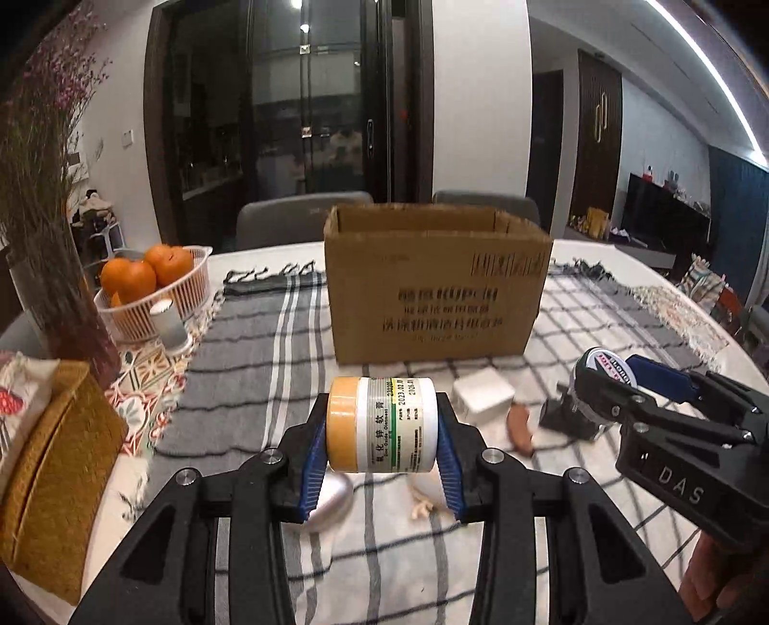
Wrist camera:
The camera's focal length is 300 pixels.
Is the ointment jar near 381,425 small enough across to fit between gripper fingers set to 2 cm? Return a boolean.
false
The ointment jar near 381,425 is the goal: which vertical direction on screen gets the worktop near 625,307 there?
down
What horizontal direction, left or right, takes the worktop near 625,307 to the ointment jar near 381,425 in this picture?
left
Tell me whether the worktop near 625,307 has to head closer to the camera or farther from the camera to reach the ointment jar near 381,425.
closer
